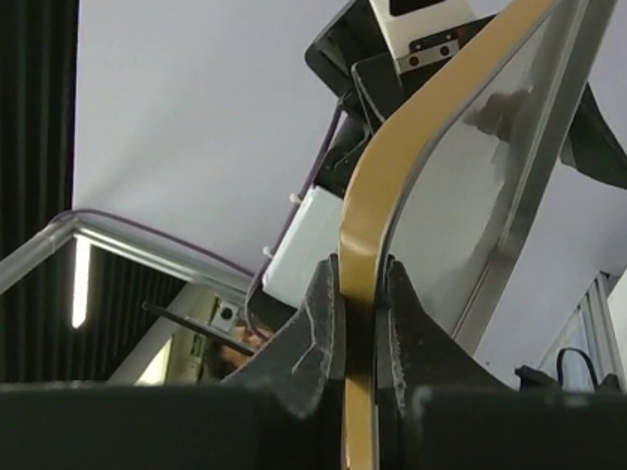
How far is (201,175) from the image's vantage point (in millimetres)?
1037

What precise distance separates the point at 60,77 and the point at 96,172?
2.122m

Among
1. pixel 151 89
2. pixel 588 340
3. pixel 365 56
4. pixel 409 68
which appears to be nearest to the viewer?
pixel 409 68

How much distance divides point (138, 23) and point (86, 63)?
13.3 centimetres

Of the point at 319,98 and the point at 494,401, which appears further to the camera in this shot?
the point at 319,98

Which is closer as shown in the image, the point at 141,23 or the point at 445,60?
the point at 445,60

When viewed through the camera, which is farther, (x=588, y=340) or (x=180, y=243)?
(x=180, y=243)

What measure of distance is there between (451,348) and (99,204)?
1.141 m

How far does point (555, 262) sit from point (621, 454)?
3.201 ft

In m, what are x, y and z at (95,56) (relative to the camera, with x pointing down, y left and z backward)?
(-0.293, 0.356, -0.972)

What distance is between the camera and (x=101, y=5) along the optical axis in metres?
0.917

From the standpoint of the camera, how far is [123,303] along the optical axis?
13.328 ft

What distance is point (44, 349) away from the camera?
148.50 inches

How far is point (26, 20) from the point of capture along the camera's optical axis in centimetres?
252.8

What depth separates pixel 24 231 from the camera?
325.2 cm

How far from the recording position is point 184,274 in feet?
3.737

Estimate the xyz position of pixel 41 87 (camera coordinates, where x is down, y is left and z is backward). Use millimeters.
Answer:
(-700, 1282, -2842)

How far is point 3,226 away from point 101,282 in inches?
38.34

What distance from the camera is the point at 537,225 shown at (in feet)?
2.964

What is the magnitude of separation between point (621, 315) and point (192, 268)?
0.742 meters

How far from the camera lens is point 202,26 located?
88.5 centimetres

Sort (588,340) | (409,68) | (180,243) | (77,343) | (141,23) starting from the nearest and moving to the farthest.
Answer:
1. (409,68)
2. (588,340)
3. (141,23)
4. (180,243)
5. (77,343)

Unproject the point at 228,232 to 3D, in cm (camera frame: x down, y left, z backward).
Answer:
(-0.6, 15.3, -108.8)
